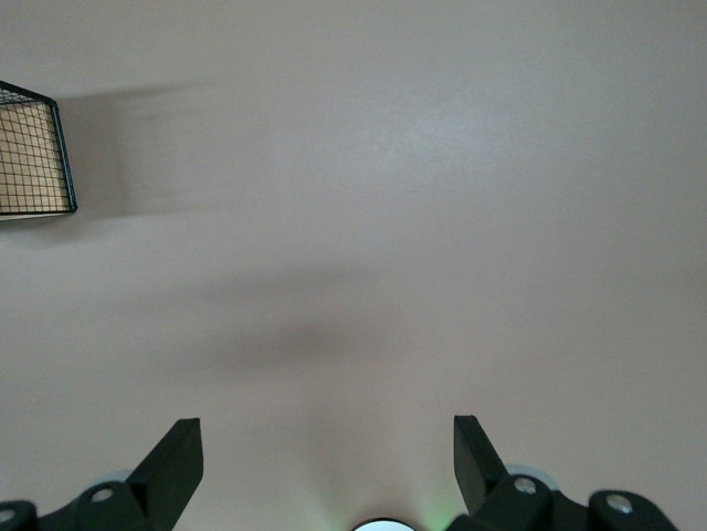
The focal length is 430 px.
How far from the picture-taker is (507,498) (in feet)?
0.33

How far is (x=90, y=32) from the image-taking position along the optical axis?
1.913 ft

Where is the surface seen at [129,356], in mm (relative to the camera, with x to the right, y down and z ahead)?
(-354, 140, 663)

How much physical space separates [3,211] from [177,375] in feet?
1.09

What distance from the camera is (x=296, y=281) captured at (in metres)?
0.63

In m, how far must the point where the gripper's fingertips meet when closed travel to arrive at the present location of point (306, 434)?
0.56

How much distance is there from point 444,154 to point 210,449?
583 mm

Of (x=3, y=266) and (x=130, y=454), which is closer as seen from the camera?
(x=3, y=266)

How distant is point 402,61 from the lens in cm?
57.8

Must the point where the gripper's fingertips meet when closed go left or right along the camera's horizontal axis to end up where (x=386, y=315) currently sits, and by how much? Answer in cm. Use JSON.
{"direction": "right", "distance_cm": 5.5}

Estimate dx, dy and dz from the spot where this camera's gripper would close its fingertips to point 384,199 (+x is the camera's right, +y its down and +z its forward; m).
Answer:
(0.052, -0.156, 0.446)

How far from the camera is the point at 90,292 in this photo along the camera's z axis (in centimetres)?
64.7

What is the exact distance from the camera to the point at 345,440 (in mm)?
675

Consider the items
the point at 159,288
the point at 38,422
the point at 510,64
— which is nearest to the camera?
the point at 510,64

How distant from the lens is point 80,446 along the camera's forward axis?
69.1cm

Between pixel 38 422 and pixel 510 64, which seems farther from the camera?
pixel 38 422

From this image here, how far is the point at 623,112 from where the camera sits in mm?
579

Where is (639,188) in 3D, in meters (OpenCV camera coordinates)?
(0.398, -0.110, 0.596)

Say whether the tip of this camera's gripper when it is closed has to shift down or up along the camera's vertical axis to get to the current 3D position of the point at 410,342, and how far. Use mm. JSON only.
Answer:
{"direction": "down", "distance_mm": 53}

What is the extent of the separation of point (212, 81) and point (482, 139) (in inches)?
15.07

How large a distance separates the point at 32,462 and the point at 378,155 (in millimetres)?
746

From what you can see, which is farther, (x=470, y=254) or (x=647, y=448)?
(x=647, y=448)

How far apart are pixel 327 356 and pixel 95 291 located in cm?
36.8

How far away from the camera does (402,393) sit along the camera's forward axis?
0.66 meters

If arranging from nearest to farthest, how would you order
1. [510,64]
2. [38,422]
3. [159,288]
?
1. [510,64]
2. [159,288]
3. [38,422]

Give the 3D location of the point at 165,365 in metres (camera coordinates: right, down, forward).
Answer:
(-0.298, 0.153, 0.663)

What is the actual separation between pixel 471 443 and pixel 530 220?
540mm
